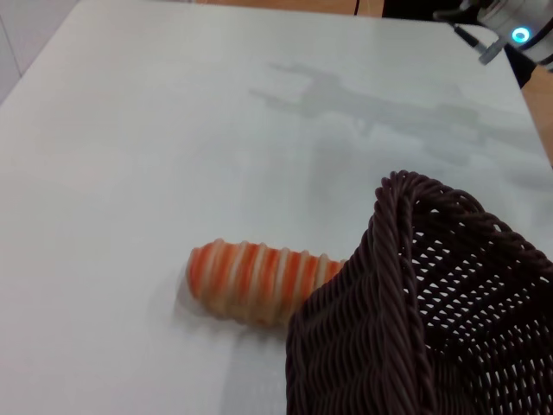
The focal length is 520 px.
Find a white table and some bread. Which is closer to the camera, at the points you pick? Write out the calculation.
White table: at (130, 156), depth ≈ 54.6 cm
Bread: at (254, 281), depth ≈ 39.7 cm
Depths: 39.7 < 54.6
Closer to the camera: bread
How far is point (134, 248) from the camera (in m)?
0.47
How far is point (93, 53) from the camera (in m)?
0.68
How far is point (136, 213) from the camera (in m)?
0.49
